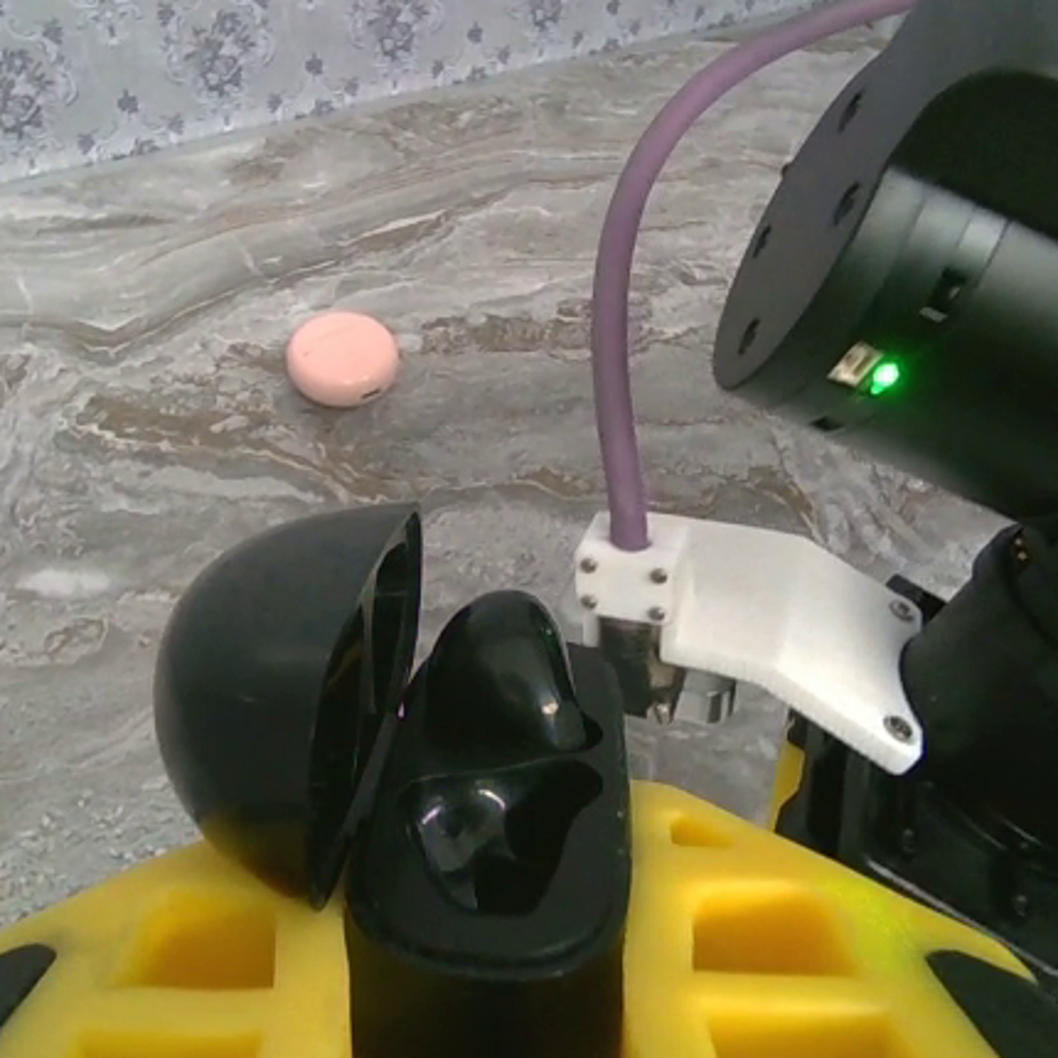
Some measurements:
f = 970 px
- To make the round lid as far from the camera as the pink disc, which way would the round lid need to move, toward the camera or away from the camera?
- Away from the camera.
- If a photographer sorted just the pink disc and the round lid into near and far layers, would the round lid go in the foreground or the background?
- The foreground.
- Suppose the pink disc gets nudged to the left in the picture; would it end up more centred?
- No.
